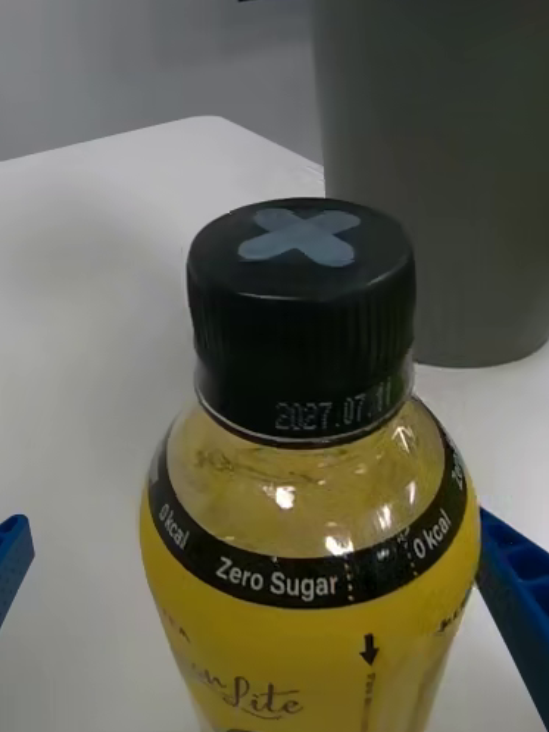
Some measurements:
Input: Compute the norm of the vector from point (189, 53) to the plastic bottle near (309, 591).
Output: 176.5 centimeters
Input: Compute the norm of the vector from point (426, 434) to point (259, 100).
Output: 188.4 centimeters
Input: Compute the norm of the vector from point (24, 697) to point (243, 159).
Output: 60.0 centimeters
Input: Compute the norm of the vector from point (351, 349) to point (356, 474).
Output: 2.4 centimeters
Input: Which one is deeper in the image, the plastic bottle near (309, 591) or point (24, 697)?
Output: point (24, 697)
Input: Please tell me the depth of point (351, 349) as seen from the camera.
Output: 7.2 centimeters
